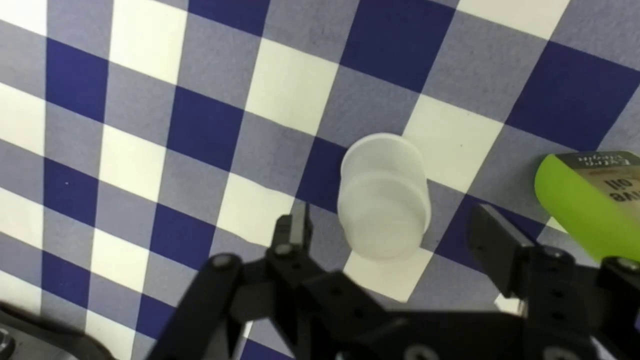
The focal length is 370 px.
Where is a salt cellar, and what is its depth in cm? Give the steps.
Position in the image: (384, 200)
Edges: (337, 197), (429, 197)
Span in the image = 429 - 337 = 92 px
Physical span ≈ 3.7 cm
Depth = focal length × physical span / span in the image = 370 × 3.7 / 92 = 14.9 cm
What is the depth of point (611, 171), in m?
0.153
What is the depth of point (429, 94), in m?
0.182
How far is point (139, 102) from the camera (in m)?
0.221
